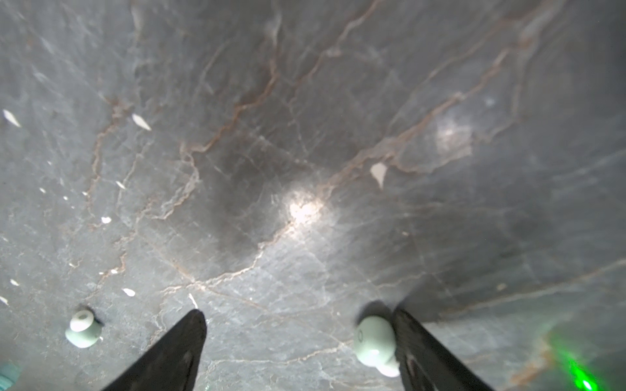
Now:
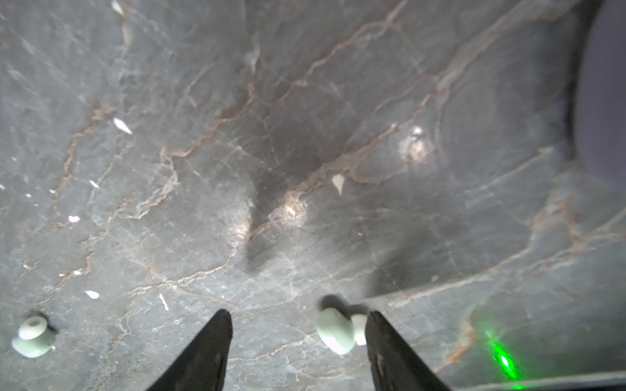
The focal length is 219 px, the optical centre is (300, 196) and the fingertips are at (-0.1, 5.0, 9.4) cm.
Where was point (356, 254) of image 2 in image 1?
[400, 257]
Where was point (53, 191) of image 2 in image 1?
[86, 193]
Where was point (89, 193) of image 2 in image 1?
[117, 194]
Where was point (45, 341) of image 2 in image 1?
[93, 333]
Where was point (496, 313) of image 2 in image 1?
[585, 332]
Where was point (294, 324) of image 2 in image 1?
[327, 330]
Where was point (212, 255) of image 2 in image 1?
[238, 256]
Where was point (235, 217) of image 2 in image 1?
[261, 216]
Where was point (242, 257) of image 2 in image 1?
[269, 259]
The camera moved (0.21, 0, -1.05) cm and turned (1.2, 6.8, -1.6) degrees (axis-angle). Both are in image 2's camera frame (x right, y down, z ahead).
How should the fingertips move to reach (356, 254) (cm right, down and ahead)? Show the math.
Same point in image 1: (400, 257)
Lens distortion: small
Corrected for the turn = (400, 257) rotated by (-1.2, -6.8, 1.6) degrees = (369, 261)
Shift in x = 369 - 356 = 13 px
Pixels from centre = 369 - 300 = 69 px
Depth = (focal length * move right - pixels from centre * move ahead) / shift = (219 * 0.21 - 69 * (-1.05)) / 13 = (45.99 - (-72.45)) / 13 = 118.44 / 13 = 9.1 cm
Right of the camera = (x - centre x) * depth / focal length = (356 - 300) * 9.1 / 219 = 2.3 cm
Down from the camera = (y - centre y) * depth / focal length = (254 - 196) * 9.1 / 219 = 2.4 cm
Offset = (right, down, depth) - fingertips = (2.3, 2.4, 9.1) - (-0.1, 5.0, 9.4) = (2.4, -2.6, -0.3) cm
Would the fingertips close on that exact spot? no
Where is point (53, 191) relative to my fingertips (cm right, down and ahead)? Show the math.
Same point in image 1: (86, 193)
Lens distortion: small
Corrected for the turn = (86, 193) rotated by (-1.2, -6.8, 1.6) degrees = (28, 190)
Shift in x = 28 - 53 = -25 px
Pixels from centre = 28 - 300 = -272 px
Depth = (focal length * move right - pixels from centre * move ahead) / shift = (219 * 0.21 - (-272) * (-1.05)) / (-25) = (45.99 - 285.6) / (-25) = -239.61 / (-25) = 9.6 cm
Right of the camera = (x - centre x) * depth / focal length = (53 - 300) * 9.6 / 219 = -10.8 cm
Down from the camera = (y - centre y) * depth / focal length = (191 - 196) * 9.6 / 219 = -0.2 cm
Offset = (right, down, depth) - fingertips = (-10.8, -0.2, 9.6) - (-0.1, 5.0, 9.4) = (-10.7, -5.2, 0.2) cm
Would the fingertips close on that exact spot? no
